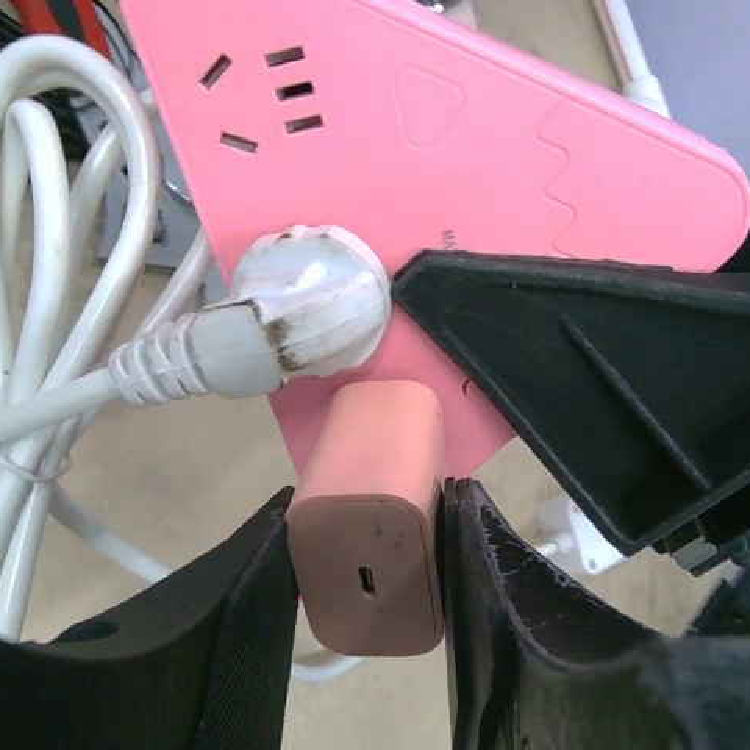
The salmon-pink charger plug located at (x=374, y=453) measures 1.0 inches across.
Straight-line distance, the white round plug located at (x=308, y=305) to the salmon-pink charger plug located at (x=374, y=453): 1.2 inches.
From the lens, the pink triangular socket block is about 5.2 inches away.
